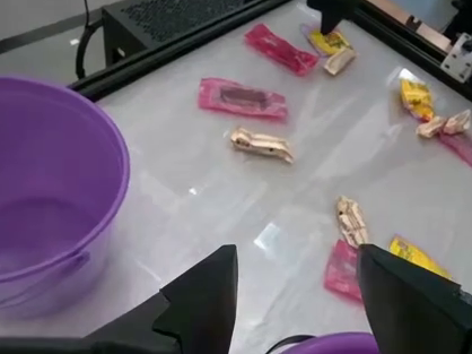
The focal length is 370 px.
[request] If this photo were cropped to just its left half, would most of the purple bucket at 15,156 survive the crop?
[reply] Yes
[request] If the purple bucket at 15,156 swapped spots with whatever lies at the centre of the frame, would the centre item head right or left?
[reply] Left
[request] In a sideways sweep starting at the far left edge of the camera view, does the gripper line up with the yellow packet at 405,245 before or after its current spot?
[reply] After
